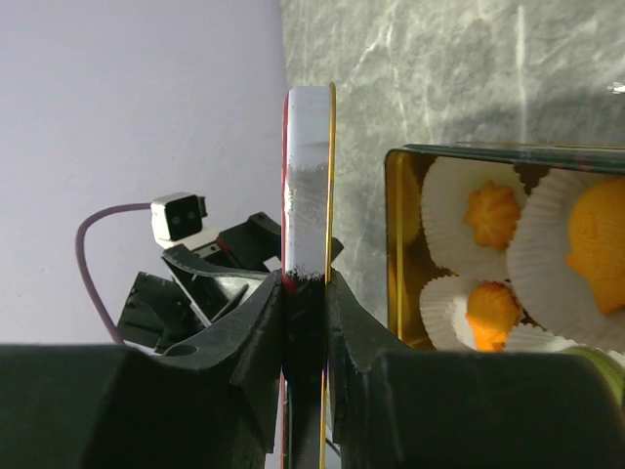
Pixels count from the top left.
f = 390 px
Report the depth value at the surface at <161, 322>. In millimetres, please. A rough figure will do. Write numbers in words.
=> three hundred ninety-four millimetres
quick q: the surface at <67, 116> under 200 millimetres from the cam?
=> no
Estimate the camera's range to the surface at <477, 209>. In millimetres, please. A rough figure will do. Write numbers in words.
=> two hundred forty-three millimetres
